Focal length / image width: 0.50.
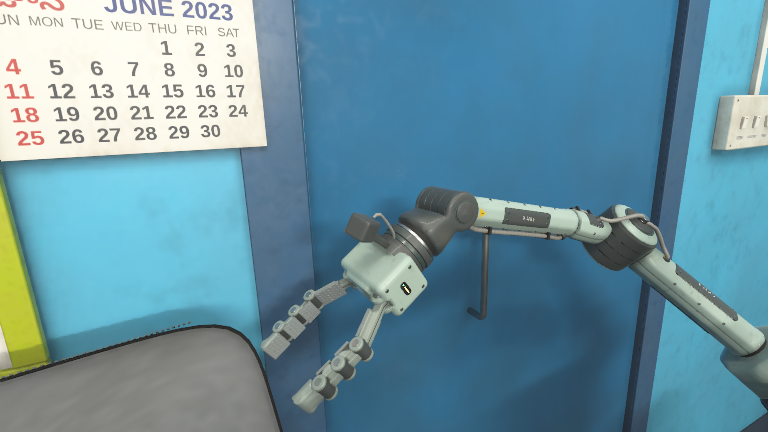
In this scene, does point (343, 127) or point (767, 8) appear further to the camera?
point (767, 8)

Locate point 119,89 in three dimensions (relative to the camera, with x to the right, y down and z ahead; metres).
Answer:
(-0.285, -0.136, 0.426)

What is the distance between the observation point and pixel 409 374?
71.8 centimetres

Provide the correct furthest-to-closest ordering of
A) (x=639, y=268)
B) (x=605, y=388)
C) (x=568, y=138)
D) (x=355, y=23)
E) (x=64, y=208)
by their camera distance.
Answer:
(x=605, y=388) > (x=568, y=138) > (x=639, y=268) > (x=355, y=23) > (x=64, y=208)

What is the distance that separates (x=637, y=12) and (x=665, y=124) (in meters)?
0.265

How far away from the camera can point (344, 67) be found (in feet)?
1.815

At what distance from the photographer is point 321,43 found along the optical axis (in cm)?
53.3

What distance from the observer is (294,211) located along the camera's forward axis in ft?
1.782

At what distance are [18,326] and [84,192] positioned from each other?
15.5 cm

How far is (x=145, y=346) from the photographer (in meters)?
0.359

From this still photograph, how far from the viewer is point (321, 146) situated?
1.841 feet

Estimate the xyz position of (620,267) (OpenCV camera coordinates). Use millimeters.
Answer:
(370, 81, 619)

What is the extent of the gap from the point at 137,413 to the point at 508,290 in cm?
63.9

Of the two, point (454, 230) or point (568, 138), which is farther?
point (568, 138)

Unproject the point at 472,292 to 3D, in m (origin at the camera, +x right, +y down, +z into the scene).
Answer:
(0.167, 0.144, 0.746)

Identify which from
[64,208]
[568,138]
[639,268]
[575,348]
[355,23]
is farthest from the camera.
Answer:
[575,348]

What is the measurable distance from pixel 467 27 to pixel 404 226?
381 millimetres

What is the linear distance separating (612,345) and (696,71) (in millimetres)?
671

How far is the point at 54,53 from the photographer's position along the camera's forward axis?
397 mm

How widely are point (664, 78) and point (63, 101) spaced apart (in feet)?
3.522

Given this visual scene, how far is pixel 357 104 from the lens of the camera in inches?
22.53

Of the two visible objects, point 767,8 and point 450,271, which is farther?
point 767,8

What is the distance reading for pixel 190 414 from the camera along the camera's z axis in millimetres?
369
